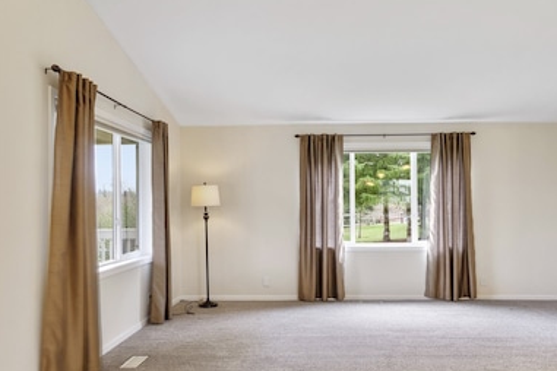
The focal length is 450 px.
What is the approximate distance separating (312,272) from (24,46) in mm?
3914

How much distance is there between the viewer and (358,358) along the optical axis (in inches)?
135

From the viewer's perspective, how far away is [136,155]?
16.5 ft

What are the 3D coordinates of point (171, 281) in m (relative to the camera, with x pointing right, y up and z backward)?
(-1.27, -1.16, -5.35)

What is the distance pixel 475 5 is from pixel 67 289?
367 cm

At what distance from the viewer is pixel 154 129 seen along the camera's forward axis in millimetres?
5009

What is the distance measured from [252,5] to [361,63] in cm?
129

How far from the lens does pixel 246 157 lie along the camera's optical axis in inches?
236

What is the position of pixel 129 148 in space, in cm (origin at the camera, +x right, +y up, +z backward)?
(-156, 38, -488)

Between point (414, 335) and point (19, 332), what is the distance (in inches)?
124

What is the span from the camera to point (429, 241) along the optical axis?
5.65 meters

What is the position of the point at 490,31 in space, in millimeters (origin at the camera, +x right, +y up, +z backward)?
(1826, 1314, -3830)

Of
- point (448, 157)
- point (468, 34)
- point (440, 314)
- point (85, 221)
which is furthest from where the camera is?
point (448, 157)

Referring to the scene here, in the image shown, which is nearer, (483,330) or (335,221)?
(483,330)

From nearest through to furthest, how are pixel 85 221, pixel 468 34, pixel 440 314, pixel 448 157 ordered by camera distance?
pixel 85 221 → pixel 468 34 → pixel 440 314 → pixel 448 157

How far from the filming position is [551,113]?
534 centimetres

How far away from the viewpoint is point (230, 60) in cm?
448

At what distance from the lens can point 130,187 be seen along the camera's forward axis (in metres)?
4.89

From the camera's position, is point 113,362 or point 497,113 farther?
point 497,113

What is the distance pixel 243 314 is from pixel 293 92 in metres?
2.58

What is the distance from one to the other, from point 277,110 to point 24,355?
3.73 m

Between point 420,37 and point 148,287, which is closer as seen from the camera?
point 420,37

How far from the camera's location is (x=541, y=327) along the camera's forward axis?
4.15 m
